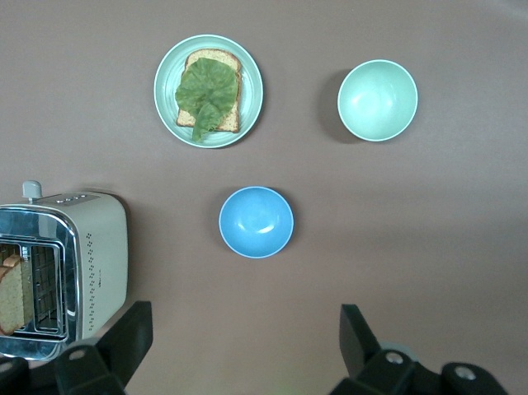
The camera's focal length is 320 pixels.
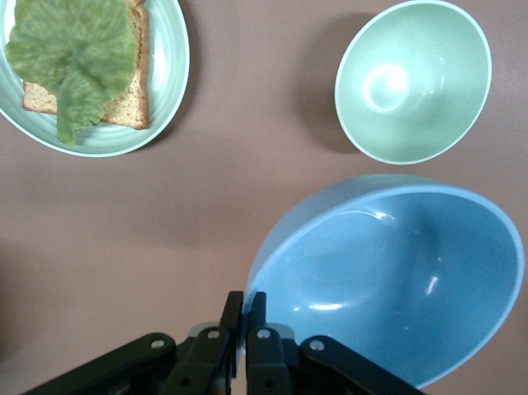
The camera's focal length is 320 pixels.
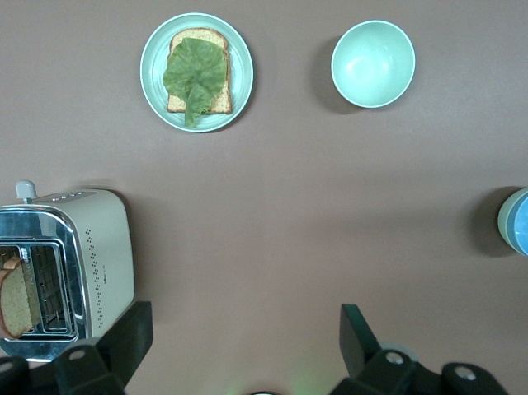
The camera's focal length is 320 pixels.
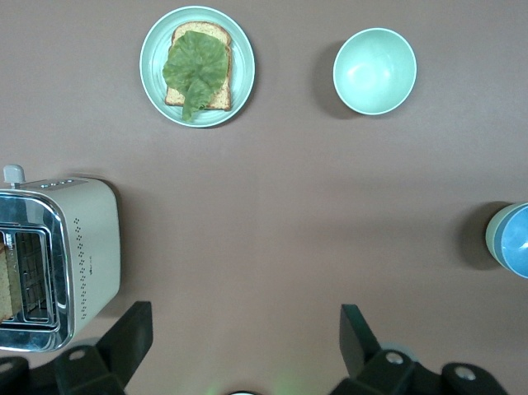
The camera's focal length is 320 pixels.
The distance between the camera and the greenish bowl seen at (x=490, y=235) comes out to 58.3cm.
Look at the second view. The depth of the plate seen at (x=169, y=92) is 31.1cm.
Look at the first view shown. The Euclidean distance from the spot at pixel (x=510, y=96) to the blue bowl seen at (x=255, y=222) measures 52.5cm.
